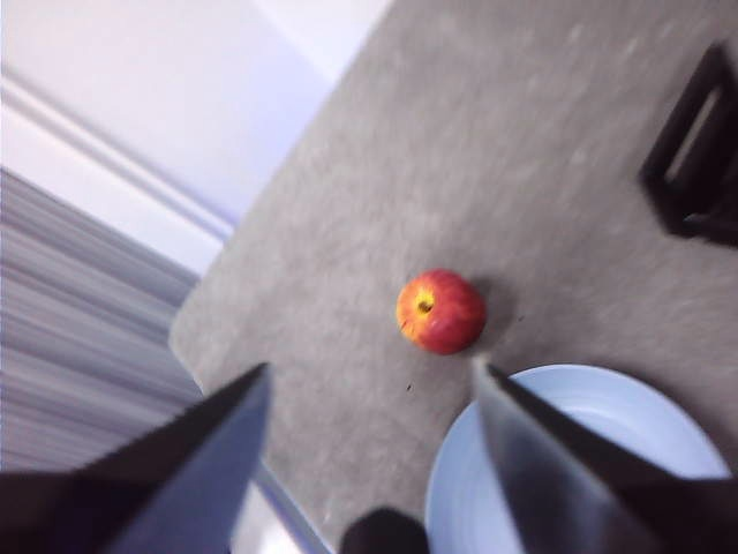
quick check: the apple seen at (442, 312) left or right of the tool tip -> Right
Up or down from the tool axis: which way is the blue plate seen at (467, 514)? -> Down
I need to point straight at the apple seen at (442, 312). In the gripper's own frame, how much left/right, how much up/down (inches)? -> Right by 2.1 in / down by 4.4 in
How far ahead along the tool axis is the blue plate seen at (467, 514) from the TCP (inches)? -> 7.6 in
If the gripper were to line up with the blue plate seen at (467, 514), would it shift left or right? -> Right
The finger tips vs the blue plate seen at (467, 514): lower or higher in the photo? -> Higher
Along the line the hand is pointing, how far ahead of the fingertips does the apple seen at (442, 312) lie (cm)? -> 27.4 cm
